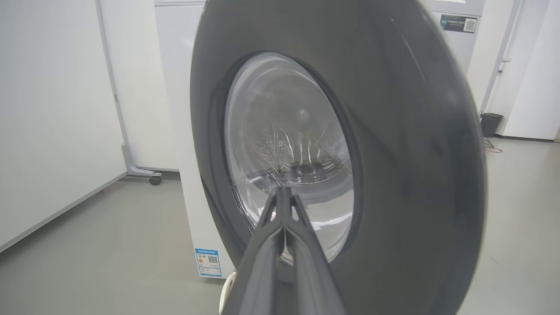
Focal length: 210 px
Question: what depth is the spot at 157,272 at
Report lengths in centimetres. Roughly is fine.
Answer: about 70 centimetres

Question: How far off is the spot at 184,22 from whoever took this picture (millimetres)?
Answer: about 385 millimetres

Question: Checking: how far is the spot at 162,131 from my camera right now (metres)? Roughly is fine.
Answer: about 1.18 metres

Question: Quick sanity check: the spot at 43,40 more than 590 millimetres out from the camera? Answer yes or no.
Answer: yes

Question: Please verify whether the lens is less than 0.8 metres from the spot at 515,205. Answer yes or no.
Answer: no

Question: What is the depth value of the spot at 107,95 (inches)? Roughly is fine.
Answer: about 42 inches

